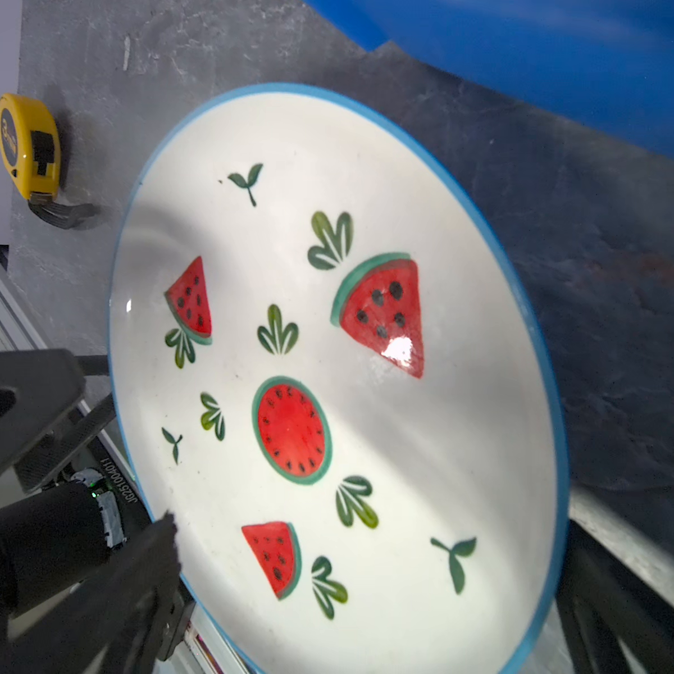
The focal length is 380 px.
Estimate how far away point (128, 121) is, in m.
0.227
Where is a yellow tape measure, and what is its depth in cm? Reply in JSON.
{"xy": [28, 139], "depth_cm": 25.4}
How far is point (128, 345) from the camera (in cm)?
18.9
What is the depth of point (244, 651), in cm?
16.0
